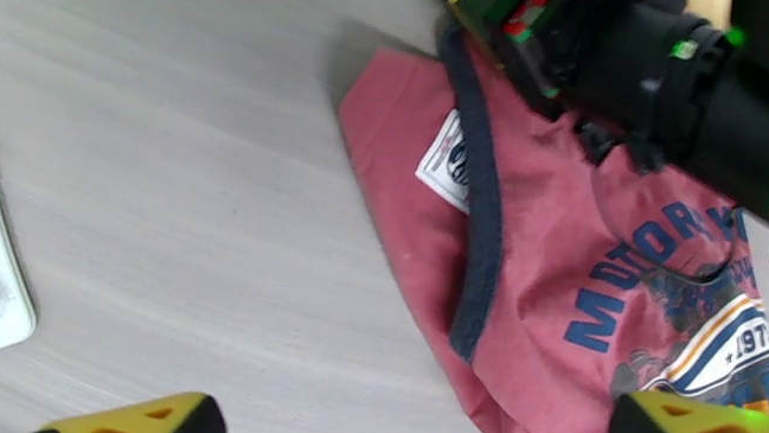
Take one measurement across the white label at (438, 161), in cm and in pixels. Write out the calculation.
Real size ≈ 2.3 cm
Endpoints: (419, 162), (464, 161)
Apparent size = √((464 - 419)² + (162 - 161)²) = 45 px
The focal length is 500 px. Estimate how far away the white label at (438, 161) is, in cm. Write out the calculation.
Depth = focal length · real size / apparent size = 500 · 2.3 / 45 = 25.6 cm
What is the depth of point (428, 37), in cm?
25.7
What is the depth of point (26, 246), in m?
0.181
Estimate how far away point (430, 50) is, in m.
0.257
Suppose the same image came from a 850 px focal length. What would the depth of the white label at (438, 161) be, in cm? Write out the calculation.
Depth = focal length · real size / apparent size = 850 · 2.3 / 45 = 43.4 cm
